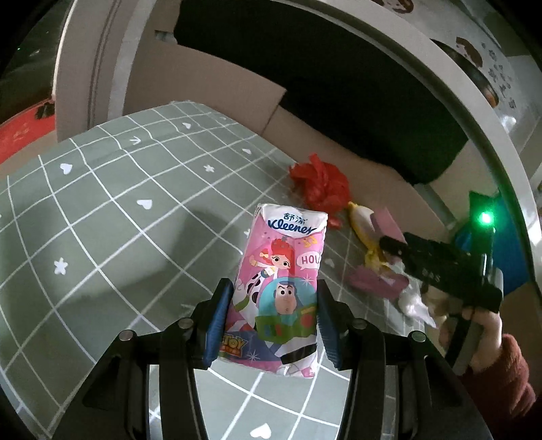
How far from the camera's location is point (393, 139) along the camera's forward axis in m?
0.275

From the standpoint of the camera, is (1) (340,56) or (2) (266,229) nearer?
(2) (266,229)

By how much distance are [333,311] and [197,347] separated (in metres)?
0.060

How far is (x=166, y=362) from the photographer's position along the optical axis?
5.2 cm

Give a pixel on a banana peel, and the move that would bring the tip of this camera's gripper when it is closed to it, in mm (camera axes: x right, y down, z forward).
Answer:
(363, 230), offset (145, -30, 177)

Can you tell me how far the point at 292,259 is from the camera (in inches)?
4.63

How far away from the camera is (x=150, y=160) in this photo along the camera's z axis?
19.7 cm

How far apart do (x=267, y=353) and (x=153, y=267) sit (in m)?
0.102

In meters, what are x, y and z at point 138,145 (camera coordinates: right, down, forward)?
(-0.160, -0.099, 0.199)

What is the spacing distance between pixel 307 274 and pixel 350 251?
19.5cm

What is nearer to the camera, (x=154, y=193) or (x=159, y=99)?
(x=154, y=193)

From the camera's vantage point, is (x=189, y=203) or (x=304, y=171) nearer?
(x=189, y=203)

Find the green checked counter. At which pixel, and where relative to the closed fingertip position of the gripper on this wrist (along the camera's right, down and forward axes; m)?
(102, 210), offset (-0.143, -0.050, 0.003)

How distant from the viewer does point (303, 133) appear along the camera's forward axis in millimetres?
354

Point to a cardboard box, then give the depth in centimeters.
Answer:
(350, 162), 34.9 centimeters

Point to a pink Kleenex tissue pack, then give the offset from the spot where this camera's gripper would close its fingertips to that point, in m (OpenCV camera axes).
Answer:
(283, 291), offset (0.006, -0.002, -0.025)

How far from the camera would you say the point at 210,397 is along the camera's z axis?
0.319ft

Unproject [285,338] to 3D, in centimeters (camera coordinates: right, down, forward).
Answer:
(0.7, 5.4, 9.1)

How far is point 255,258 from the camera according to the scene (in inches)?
4.66

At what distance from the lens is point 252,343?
0.090 metres

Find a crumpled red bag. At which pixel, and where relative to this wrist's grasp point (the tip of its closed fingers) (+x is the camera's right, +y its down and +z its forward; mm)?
(322, 184), offset (64, -90, 126)

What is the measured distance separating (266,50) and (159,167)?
283 mm
